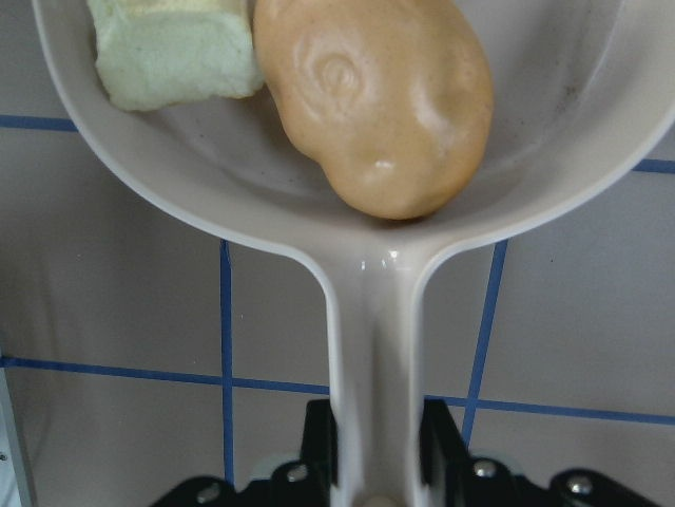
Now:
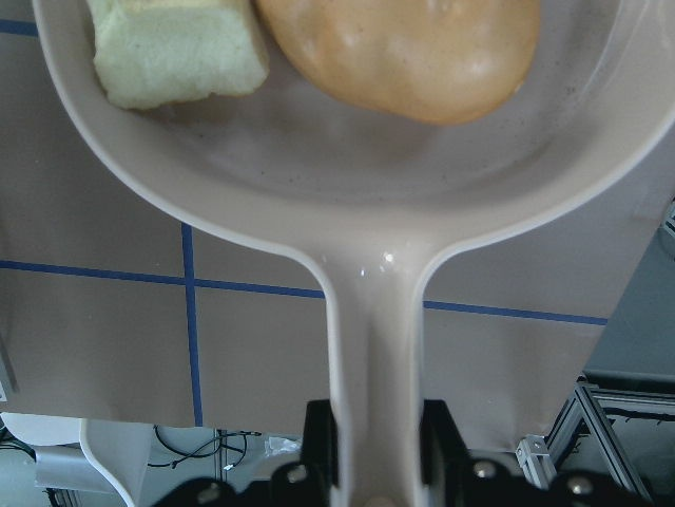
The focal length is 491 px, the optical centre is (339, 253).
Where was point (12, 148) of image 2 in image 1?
[55, 242]
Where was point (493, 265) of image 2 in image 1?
[566, 357]
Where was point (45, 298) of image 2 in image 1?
[76, 401]
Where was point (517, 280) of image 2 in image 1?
[596, 374]
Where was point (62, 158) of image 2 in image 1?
[104, 251]
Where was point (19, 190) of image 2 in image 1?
[59, 285]
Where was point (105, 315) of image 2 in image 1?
[137, 420]
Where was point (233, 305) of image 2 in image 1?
[274, 408]
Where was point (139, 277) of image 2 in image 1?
[175, 376]
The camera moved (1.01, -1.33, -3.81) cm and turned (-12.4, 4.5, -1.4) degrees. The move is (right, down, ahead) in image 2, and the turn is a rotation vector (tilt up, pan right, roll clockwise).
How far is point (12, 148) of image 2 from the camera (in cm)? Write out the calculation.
In image 1: (55, 242)
Lens distortion: small
Without the rotation = (55, 242) rotated by (12.4, -4.5, 1.4) degrees = (-8, 122)
Shift in y = 122 - 148 = -26 px
Pixels from centre = 122 - 253 = -131 px
Depth = (focal length * move down - pixels from centre * move ahead) / shift = (491 * (-1.33) - (-131) * (-3.81)) / (-26) = (-653.03 - 499.11) / (-26) = -1152.14 / (-26) = 44.3 cm
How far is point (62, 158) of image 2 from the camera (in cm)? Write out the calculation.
In image 1: (104, 251)
Lens distortion: small
Without the rotation = (104, 251) rotated by (12.4, -4.5, 1.4) degrees = (49, 134)
Shift in y = 134 - 158 = -24 px
Pixels from centre = 134 - 253 = -119 px
Depth = (focal length * move down - pixels from centre * move ahead) / shift = (491 * (-1.33) - (-119) * (-3.81)) / (-24) = (-653.03 - 453.39) / (-24) = -1106.42 / (-24) = 46.1 cm
